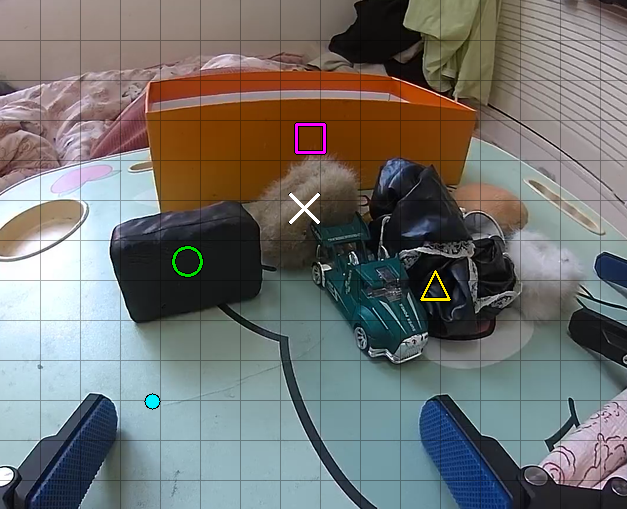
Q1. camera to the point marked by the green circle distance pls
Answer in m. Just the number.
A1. 0.126

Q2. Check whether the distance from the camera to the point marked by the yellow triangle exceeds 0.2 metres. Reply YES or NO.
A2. NO

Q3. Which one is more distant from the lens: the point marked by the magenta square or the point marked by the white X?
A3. point marked by the magenta square

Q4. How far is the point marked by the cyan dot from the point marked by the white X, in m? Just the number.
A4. 0.101

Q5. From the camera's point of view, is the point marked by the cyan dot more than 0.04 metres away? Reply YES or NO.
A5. YES

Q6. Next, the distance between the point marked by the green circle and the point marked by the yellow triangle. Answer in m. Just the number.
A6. 0.095

